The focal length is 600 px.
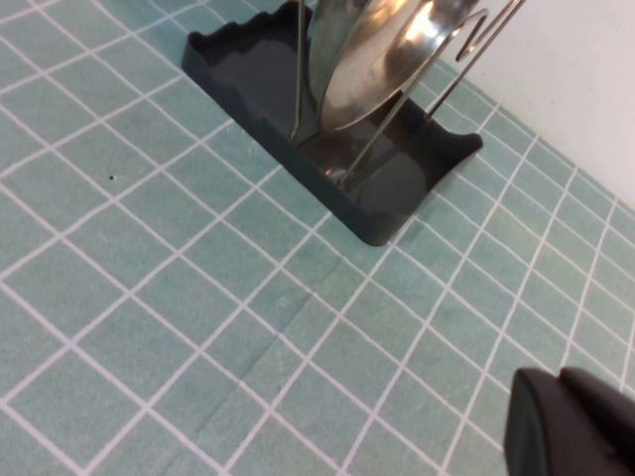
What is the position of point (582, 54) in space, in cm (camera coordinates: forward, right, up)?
(52.2, 23.0, 17.0)

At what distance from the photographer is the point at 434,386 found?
0.357 meters

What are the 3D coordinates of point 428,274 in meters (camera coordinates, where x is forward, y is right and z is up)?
(0.407, 0.076, -0.016)

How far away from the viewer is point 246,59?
1.490 feet

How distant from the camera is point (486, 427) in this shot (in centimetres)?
35.6

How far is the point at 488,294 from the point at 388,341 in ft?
0.327

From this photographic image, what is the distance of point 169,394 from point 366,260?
15.7 centimetres

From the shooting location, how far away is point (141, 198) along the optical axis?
0.346 meters

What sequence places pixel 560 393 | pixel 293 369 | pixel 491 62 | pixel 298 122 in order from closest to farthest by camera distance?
pixel 560 393
pixel 293 369
pixel 298 122
pixel 491 62

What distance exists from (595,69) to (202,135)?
1.150 ft

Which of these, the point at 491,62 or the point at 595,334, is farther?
the point at 491,62

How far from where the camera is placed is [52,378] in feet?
0.900

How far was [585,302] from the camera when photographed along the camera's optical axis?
1.507 ft

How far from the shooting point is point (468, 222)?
0.456 metres

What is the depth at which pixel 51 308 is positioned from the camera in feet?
0.954

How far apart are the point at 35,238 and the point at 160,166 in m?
0.087

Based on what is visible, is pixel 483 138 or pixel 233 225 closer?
pixel 233 225

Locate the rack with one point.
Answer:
(383,203)
